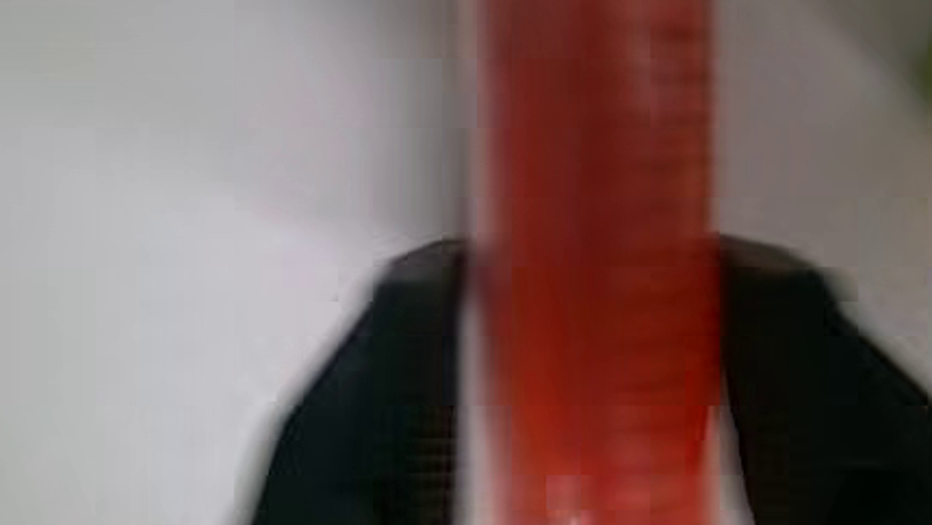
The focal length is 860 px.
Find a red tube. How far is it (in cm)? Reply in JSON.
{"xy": [594, 276], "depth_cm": 9.0}
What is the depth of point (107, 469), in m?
0.130
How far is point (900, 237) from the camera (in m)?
0.113
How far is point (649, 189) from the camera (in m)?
0.089
